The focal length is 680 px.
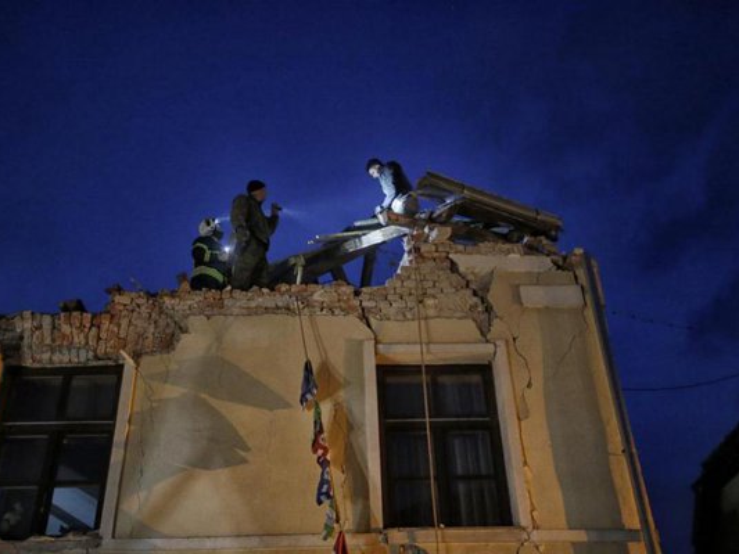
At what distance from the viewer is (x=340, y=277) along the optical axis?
1114 cm

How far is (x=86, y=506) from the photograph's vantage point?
6.96m

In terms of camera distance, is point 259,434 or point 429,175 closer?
point 259,434

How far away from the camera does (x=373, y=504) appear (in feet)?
21.4

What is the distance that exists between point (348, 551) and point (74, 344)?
12.4 ft

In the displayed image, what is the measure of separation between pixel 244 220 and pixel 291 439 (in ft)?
10.6

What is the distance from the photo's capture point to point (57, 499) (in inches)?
271

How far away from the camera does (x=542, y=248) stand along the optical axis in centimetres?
841

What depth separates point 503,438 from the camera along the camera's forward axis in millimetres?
6985

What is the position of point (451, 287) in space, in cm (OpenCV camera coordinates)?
(95, 12, 792)

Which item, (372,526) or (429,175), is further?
(429,175)

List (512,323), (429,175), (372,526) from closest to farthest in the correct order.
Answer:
1. (372,526)
2. (512,323)
3. (429,175)

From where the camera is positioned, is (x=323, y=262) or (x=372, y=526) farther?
(x=323, y=262)

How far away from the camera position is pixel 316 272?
10.5 meters

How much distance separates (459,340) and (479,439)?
1103 millimetres

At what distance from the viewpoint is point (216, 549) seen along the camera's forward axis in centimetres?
625

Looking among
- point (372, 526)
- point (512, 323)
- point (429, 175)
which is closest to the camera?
point (372, 526)

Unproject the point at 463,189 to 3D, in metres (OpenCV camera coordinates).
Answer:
(1.24, -1.16, 8.99)

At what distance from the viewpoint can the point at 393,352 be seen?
24.2 ft

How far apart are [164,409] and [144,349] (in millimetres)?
753

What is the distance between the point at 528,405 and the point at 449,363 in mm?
963

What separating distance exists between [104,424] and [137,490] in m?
0.94

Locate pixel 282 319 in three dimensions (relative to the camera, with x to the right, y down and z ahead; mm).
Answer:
(-976, 473, 7584)
